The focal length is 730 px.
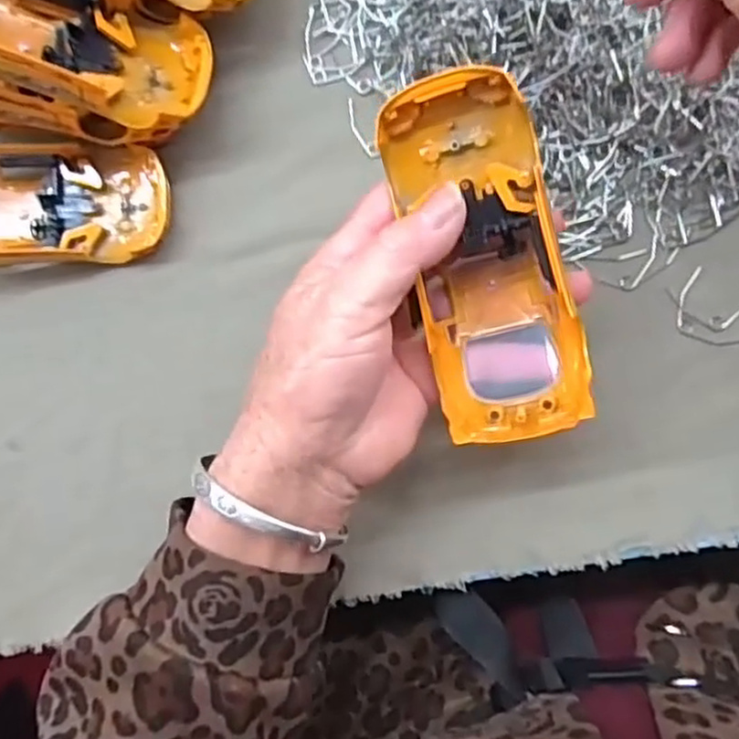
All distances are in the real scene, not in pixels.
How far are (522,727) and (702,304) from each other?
184mm

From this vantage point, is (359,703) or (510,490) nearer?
(510,490)

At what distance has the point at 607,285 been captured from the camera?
1.039 feet

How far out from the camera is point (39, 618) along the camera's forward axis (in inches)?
14.17

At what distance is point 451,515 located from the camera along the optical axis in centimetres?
32.3

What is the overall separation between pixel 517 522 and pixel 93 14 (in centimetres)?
28.7

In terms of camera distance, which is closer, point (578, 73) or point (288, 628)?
point (288, 628)

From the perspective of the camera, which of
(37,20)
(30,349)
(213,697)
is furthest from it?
(30,349)

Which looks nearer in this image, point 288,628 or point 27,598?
point 288,628

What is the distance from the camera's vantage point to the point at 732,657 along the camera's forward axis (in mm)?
348

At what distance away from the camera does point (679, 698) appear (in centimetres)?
28.1

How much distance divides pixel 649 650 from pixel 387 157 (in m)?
0.255

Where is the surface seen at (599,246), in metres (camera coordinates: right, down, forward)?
(0.099, -0.053, 0.317)

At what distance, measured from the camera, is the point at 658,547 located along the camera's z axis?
0.311 meters

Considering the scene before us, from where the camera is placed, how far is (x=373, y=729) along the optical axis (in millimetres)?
378

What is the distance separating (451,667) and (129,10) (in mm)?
351

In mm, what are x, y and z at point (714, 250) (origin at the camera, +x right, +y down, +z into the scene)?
(145, -50, 312)

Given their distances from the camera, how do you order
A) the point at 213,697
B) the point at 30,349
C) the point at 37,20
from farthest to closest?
1. the point at 30,349
2. the point at 37,20
3. the point at 213,697

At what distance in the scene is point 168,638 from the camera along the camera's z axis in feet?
0.845

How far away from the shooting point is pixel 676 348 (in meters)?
0.312

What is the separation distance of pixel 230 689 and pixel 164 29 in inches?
10.98

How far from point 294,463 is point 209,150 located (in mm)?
178

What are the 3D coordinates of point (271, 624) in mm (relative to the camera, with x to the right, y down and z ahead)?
(-36, 93, 264)
